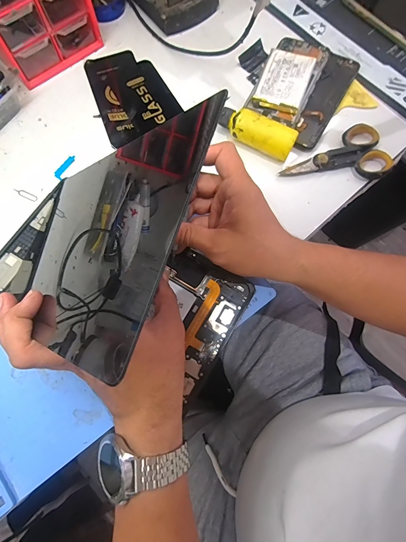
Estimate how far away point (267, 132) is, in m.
0.343
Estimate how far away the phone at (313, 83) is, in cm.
39.4
